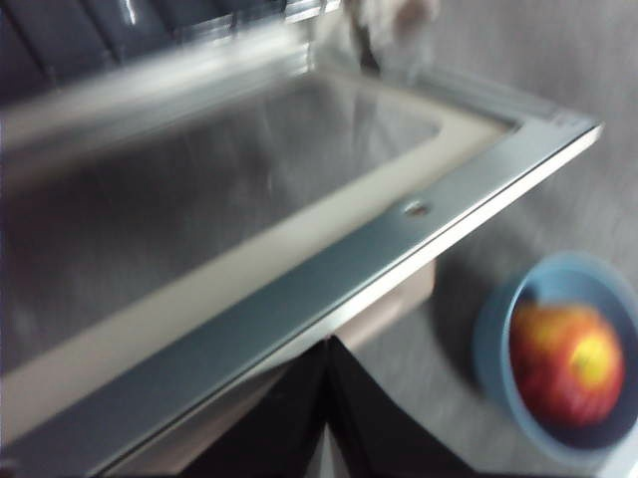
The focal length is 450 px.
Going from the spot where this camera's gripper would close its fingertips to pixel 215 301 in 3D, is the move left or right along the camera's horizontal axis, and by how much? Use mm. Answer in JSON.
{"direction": "left", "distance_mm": 31}

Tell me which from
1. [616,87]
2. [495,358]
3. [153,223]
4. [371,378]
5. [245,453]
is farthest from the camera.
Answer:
[616,87]

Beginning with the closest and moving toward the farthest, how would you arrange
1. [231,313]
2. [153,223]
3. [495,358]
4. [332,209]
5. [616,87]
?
[231,313]
[332,209]
[153,223]
[495,358]
[616,87]

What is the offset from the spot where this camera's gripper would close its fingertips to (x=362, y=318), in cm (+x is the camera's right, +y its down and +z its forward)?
(1.1, -0.4, 2.2)

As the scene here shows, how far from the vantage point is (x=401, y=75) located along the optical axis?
234mm

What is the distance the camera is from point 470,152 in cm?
16.6

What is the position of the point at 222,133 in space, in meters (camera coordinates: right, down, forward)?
(-0.052, -0.053, 0.228)

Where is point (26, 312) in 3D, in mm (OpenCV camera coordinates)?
(-95, 23, 145)

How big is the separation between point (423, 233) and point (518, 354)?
19.6 cm

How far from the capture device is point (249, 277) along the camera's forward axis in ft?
0.43

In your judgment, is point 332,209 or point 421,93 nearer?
point 332,209

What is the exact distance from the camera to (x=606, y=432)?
0.916ft

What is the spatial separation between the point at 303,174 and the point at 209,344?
87mm

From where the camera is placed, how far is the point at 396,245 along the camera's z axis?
0.422 ft

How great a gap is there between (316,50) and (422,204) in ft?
0.55

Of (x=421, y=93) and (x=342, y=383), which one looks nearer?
(x=342, y=383)

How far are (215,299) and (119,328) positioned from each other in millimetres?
26

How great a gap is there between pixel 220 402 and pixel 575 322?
0.797ft

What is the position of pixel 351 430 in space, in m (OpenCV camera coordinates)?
(0.004, 0.033, 0.078)

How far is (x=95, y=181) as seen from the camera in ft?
0.69

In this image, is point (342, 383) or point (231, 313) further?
point (231, 313)

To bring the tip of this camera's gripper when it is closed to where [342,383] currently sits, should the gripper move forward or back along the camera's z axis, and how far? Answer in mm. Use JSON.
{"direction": "back", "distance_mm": 31}

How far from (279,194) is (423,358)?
0.596 feet

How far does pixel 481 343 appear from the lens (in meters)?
0.30

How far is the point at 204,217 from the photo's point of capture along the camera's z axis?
0.567 feet

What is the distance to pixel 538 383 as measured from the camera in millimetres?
276

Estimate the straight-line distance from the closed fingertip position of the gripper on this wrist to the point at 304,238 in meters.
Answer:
0.04
